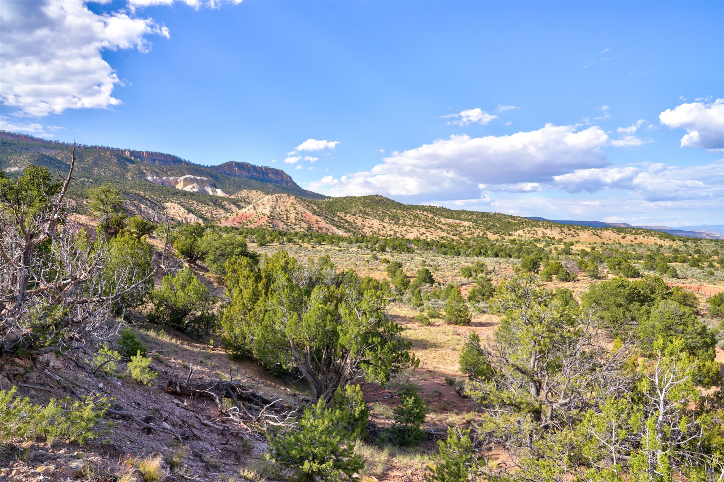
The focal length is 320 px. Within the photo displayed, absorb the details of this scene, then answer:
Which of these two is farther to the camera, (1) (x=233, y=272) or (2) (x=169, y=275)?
(1) (x=233, y=272)

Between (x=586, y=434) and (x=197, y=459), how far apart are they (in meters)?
7.21

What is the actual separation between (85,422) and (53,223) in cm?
287

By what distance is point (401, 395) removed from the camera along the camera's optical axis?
11.2 metres

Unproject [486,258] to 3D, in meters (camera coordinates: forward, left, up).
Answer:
(51.47, -20.09, -2.77)

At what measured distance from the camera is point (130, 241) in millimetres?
17234

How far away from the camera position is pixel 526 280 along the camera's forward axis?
8258 millimetres

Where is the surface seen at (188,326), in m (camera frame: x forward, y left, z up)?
(16.56, 8.99, -4.45)

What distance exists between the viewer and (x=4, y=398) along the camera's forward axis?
3.75 meters

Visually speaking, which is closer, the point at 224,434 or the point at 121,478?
the point at 121,478

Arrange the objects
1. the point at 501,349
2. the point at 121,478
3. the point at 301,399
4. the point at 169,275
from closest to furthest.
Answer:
the point at 121,478
the point at 501,349
the point at 301,399
the point at 169,275

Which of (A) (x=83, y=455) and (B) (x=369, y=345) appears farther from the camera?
(B) (x=369, y=345)

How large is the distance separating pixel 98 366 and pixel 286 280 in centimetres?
623

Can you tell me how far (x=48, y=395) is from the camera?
5.30 m

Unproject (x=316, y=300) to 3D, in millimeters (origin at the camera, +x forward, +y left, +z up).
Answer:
(11375, 1615, -2107)

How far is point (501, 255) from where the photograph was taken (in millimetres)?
52906

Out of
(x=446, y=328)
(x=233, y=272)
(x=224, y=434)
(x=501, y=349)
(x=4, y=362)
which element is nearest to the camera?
(x=4, y=362)

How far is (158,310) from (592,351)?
56.6 feet

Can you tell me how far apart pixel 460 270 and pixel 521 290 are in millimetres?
33026

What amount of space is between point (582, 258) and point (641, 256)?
47.4 feet

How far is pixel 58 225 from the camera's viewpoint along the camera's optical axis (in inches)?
259

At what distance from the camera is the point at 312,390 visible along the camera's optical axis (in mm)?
11688

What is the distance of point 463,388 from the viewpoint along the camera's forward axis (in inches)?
598
